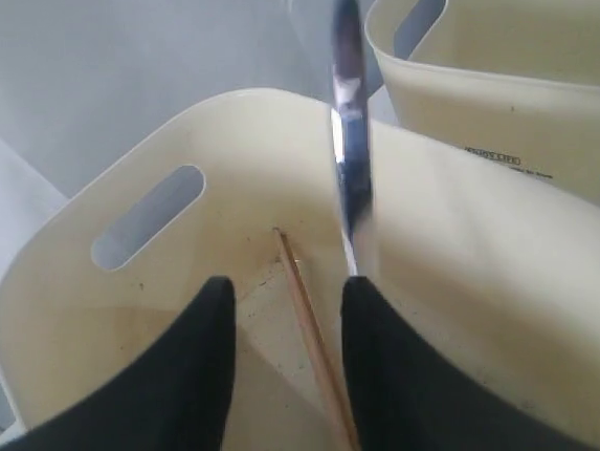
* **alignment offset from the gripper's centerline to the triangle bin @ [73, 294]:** left: 10.9 cm; down: 7.9 cm
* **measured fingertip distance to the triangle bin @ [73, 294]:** 18.6 cm
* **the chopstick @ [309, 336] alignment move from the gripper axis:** right: 1.6 cm; down: 14.2 cm
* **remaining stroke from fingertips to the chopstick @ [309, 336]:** 17.5 cm
